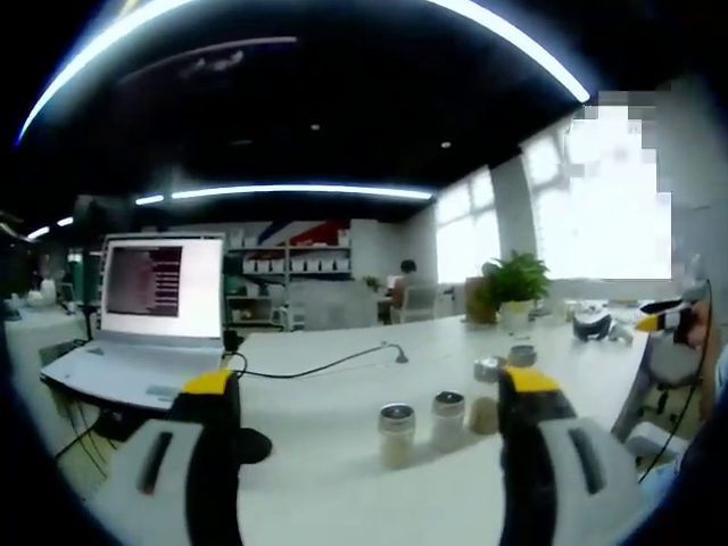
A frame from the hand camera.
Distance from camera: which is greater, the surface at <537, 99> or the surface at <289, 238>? The surface at <289, 238>
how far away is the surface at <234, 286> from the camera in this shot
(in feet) About 11.6 ft
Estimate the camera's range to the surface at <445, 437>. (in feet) About 0.8 ft
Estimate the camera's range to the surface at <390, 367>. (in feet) About 2.1 ft
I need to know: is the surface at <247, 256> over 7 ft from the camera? Yes
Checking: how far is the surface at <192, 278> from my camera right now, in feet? About 1.3 ft
